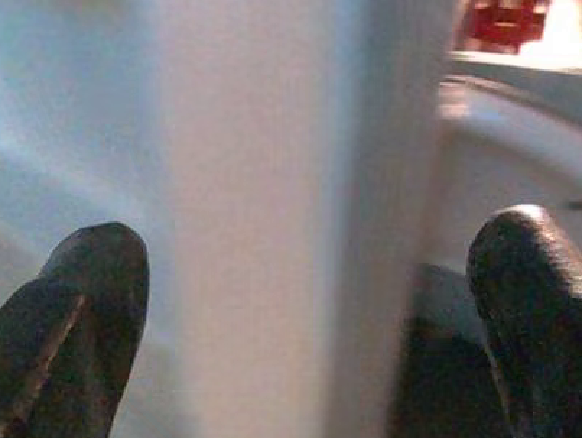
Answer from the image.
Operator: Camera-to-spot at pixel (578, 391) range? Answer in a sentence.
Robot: The z-distance from the camera to the spot at pixel (578, 391) is 7.1 cm.
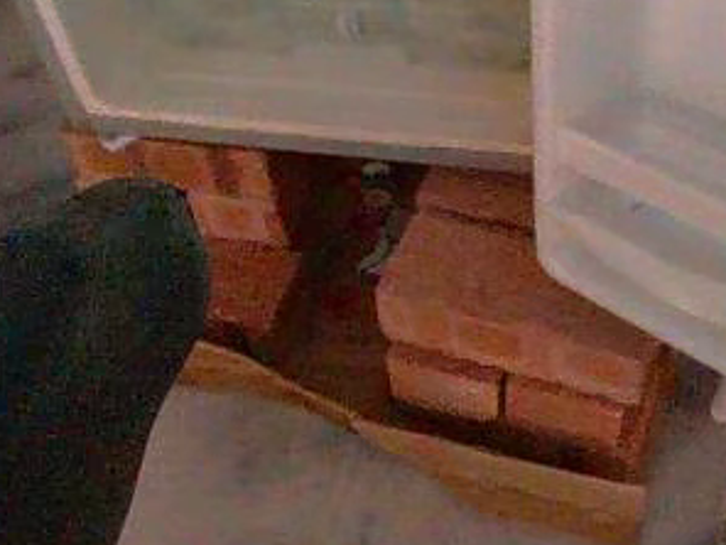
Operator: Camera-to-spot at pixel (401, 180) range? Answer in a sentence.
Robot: The z-distance from the camera to the spot at pixel (401, 180) is 95.9 cm.
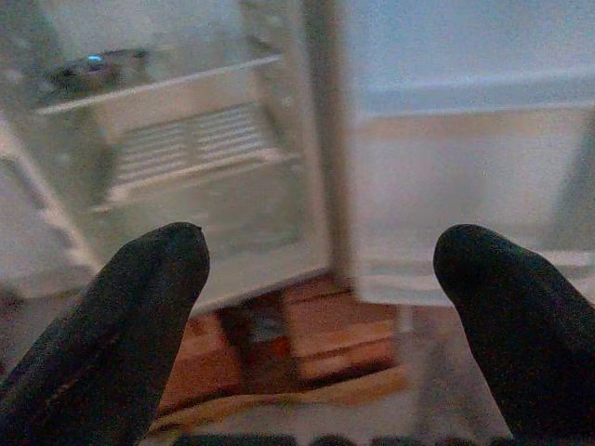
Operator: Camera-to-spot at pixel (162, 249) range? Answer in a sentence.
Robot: The z-distance from the camera to the spot at pixel (162, 249) is 8.0 cm.
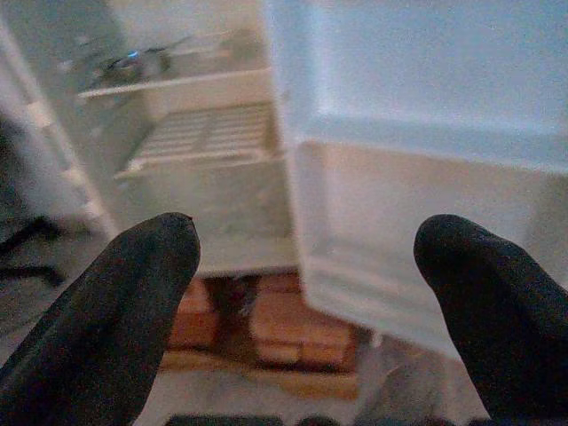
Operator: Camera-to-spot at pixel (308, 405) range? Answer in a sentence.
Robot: The z-distance from the camera to the spot at pixel (308, 405) is 79.2 cm.
